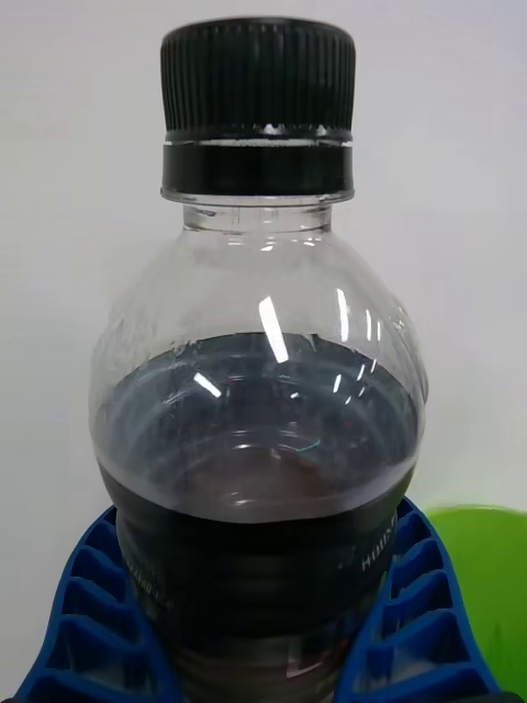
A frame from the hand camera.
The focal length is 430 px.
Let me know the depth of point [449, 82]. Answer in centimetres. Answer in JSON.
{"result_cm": 22.7}
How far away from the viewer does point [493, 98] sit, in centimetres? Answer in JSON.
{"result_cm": 24.6}
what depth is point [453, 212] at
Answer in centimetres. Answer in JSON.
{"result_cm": 25.6}
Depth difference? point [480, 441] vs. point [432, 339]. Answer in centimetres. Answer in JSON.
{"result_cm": 5.9}
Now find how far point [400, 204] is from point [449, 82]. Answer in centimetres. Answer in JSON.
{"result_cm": 6.8}
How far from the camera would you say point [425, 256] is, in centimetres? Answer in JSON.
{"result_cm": 25.4}
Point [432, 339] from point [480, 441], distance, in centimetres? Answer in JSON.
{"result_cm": 11.6}
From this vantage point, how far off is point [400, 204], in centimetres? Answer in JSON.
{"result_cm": 23.4}
